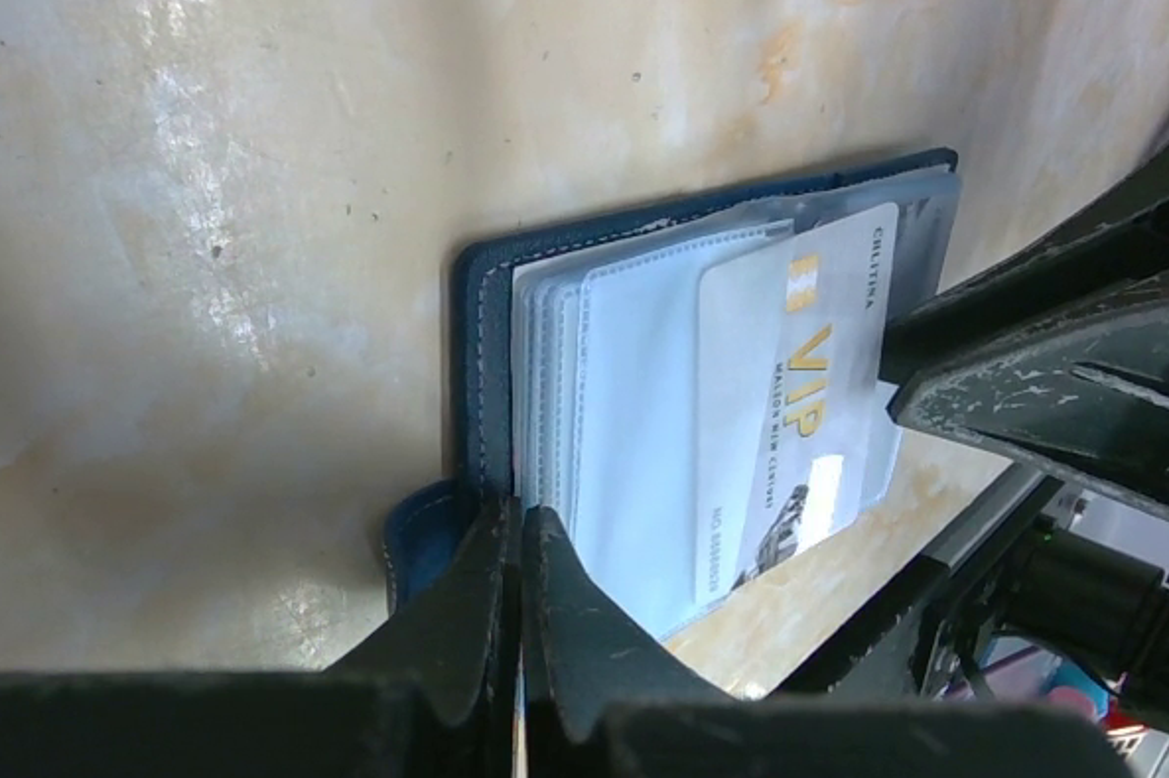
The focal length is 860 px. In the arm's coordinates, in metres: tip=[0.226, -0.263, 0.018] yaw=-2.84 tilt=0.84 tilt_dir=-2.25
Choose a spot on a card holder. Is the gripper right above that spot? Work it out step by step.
Card holder: pixel (430, 520)
Where the gripper would land: (486, 509)
Offset right in the picture ≈ -0.015 m
Offset up in the picture ≈ 0.006 m
Picture right, in the arm's axes = (cos(yaw), sin(yaw)) = (cos(-2.84), sin(-2.84)) = (-0.955, -0.297)
Picture up, in the arm's axes = (-sin(yaw), cos(yaw)) = (0.297, -0.955)
Move = offset right * picture right + offset up * picture up = -0.015 * (-0.955, -0.297) + 0.006 * (0.297, -0.955) = (0.016, -0.001) m
Goal = tip + move = (0.226, -0.263) + (0.016, -0.001) = (0.242, -0.264) m
Distance to move = sqrt(0.016^2 + (-0.001)^2) = 0.016 m
Lined up (within 0.02 m)? 0.016 < 0.02, so yes
